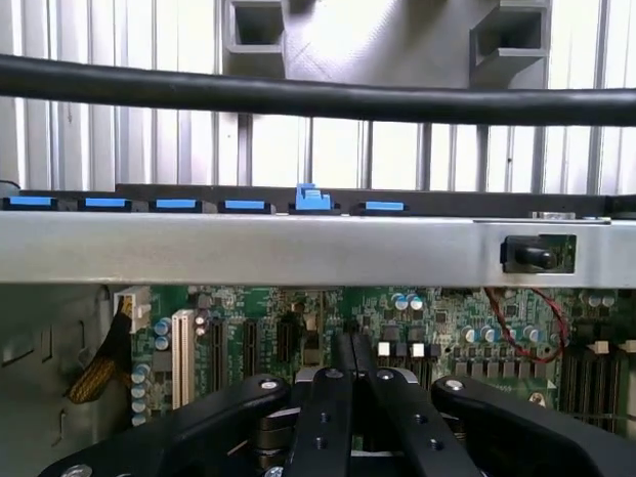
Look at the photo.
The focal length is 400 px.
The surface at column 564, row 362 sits 25.7 cm from the camera.
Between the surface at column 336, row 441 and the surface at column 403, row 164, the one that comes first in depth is the surface at column 336, row 441.
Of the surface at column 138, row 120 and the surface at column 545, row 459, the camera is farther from the surface at column 138, row 120.
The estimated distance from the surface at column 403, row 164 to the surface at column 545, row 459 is 20.6 cm.
